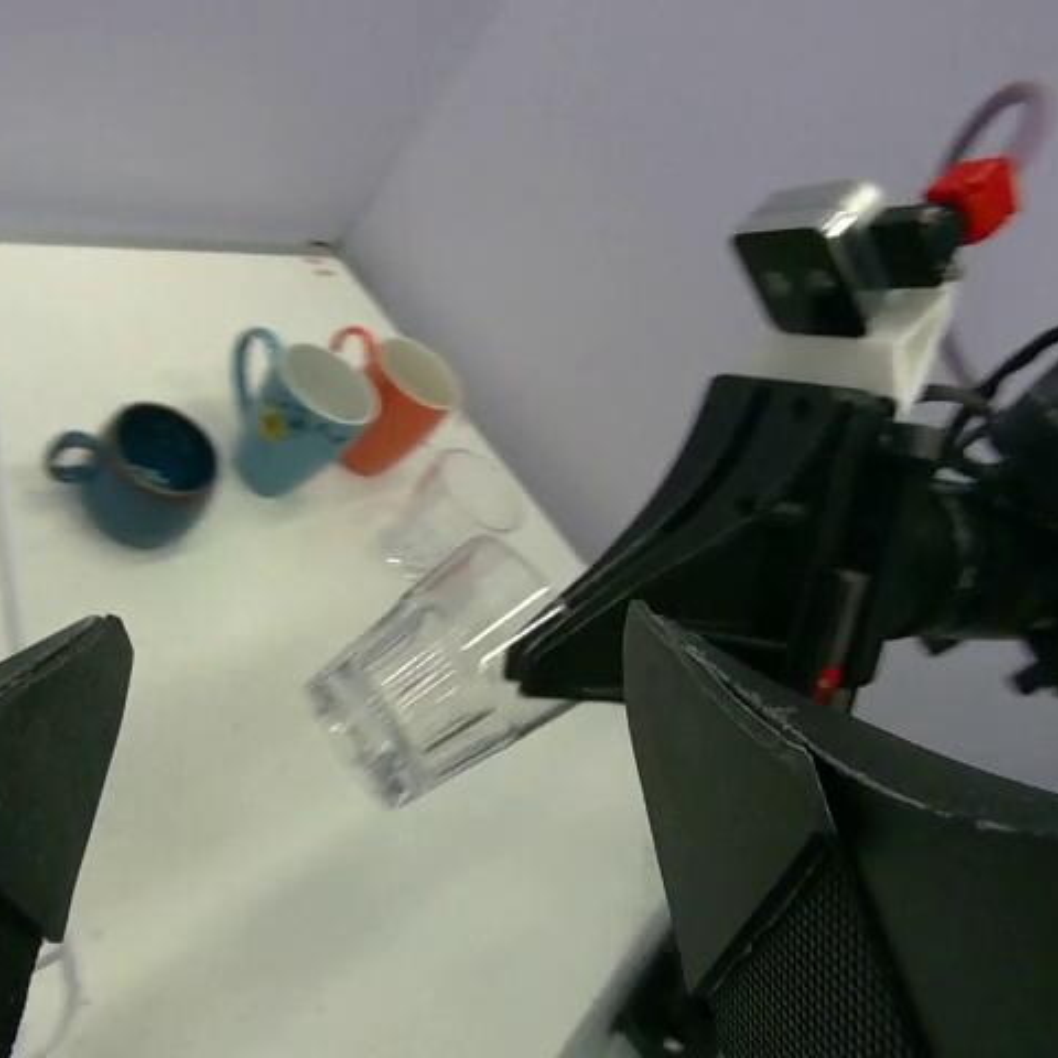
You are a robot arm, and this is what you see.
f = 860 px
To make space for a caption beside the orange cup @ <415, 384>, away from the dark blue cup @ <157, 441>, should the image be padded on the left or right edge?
Right
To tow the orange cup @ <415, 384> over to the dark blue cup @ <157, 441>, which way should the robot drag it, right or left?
Left
